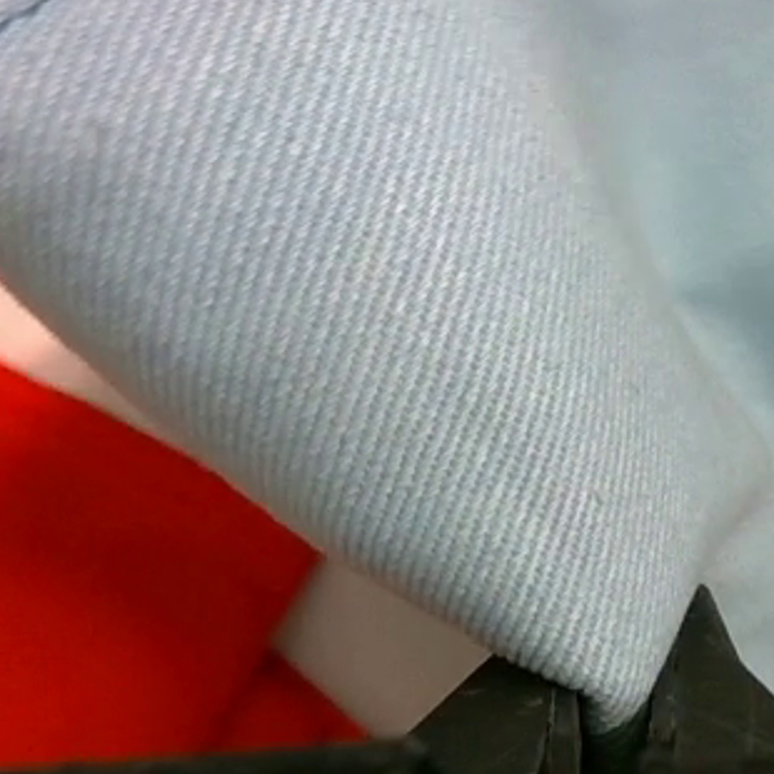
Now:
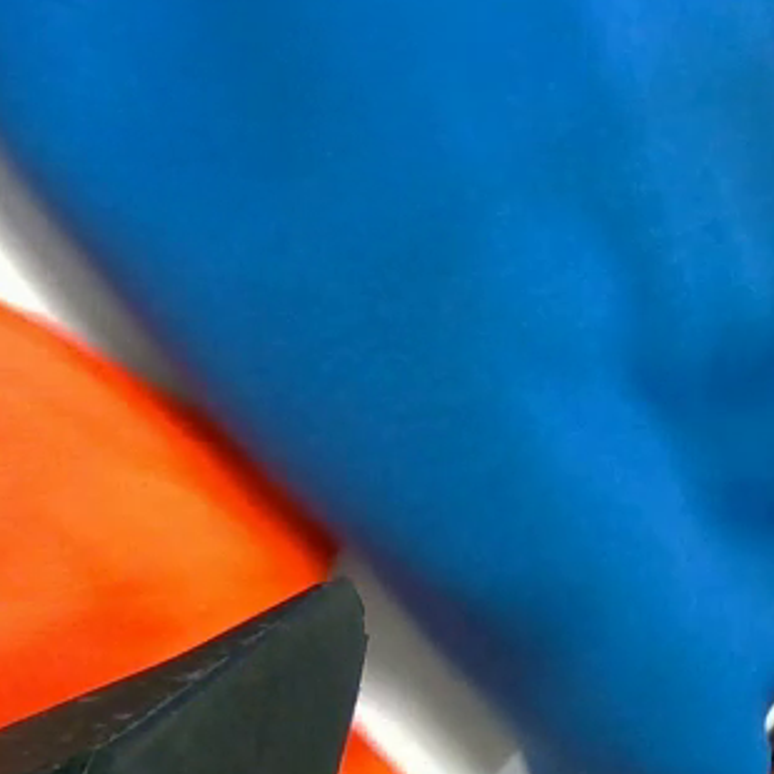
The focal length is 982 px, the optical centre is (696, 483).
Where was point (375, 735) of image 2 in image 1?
out of view
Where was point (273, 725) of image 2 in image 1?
on the gripper
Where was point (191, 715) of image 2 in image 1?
on the gripper
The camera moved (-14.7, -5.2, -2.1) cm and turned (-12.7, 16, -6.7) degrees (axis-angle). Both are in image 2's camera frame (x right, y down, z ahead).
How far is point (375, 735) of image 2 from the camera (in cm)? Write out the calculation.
Same point in image 1: out of view, so can't triangulate
Depth ~ 24.8 cm
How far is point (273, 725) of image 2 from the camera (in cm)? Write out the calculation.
Same point in image 1: it moves with the camera, so can't triangulate
Depth ~ 11.7 cm
